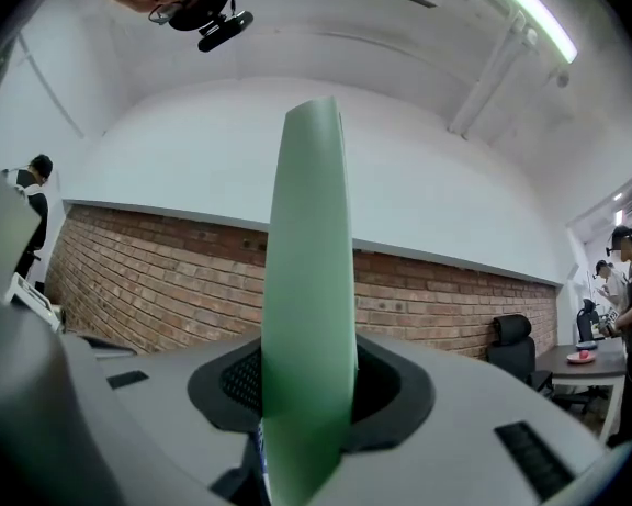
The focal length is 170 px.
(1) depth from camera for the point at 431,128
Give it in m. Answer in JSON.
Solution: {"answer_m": 1.043}
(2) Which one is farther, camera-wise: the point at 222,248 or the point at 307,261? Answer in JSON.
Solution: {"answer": "point at 222,248"}
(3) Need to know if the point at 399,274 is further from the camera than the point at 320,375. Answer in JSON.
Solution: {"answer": true}
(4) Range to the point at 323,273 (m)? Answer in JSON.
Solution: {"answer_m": 0.085}
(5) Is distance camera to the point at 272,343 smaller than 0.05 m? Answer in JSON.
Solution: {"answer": false}
